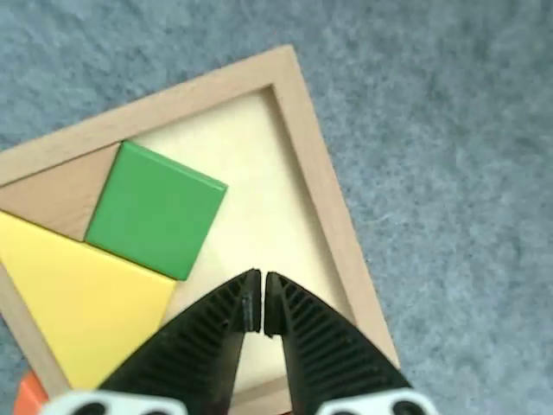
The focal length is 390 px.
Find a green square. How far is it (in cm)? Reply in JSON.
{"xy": [158, 205], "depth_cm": 12.5}
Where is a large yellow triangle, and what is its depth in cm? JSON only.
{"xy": [95, 304], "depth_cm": 13.0}
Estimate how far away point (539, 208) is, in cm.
14.4
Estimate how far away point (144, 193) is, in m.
0.124
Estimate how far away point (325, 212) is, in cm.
13.1
